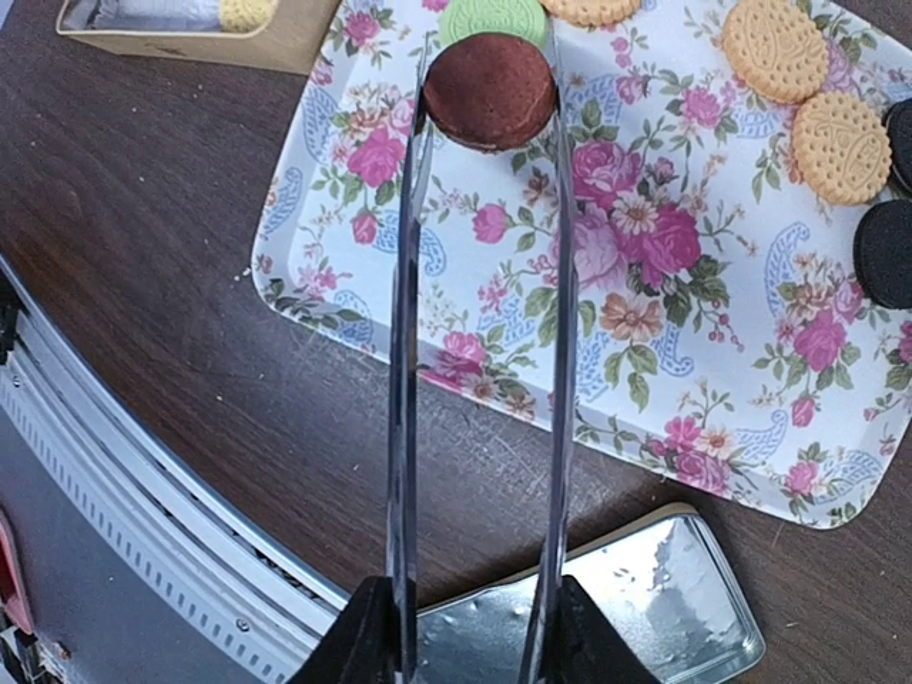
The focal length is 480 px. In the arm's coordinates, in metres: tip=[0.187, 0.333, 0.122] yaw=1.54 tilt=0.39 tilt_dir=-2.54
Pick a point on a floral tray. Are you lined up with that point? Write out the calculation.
Floral tray: pixel (743, 374)
Where the gripper would land: (531, 441)
Offset right in the picture ≈ 0.088 m
Offset up in the picture ≈ 0.030 m
Picture right, in the arm's axes = (cos(yaw), sin(yaw)) = (cos(1.54), sin(1.54)) = (0.031, 1.000)
Picture up, in the arm's axes = (-sin(yaw), cos(yaw)) = (-1.000, 0.031)
Move = offset right × picture right + offset up × picture up = 0.088 × (0.031, 1.000) + 0.030 × (-1.000, 0.031) = (-0.027, 0.089) m
Goal = tip + move = (0.187, 0.333) + (-0.027, 0.089) = (0.160, 0.422) m
Length of the move = √((-0.027)² + 0.089²) = 0.093 m
Lined up (within 0.02 m)? 0.093 ≥ 0.02, so no
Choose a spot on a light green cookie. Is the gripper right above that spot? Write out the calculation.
Light green cookie: pixel (466, 17)
Where the gripper would land: (531, 441)
Offset right in the picture ≈ -0.021 m
Offset up in the picture ≈ 0.178 m
Picture right, in the arm's axes = (cos(yaw), sin(yaw)) = (cos(1.54), sin(1.54)) = (0.031, 1.000)
Picture up, in the arm's axes = (-sin(yaw), cos(yaw)) = (-1.000, 0.031)
Move = offset right × picture right + offset up × picture up = -0.021 × (0.031, 1.000) + 0.178 × (-1.000, 0.031) = (-0.179, -0.015) m
Goal = tip + move = (0.187, 0.333) + (-0.179, -0.015) = (0.008, 0.318) m
Length of the move = √((-0.179)² + (-0.015)²) = 0.180 m
Lined up (within 0.02 m)? 0.180 ≥ 0.02, so no
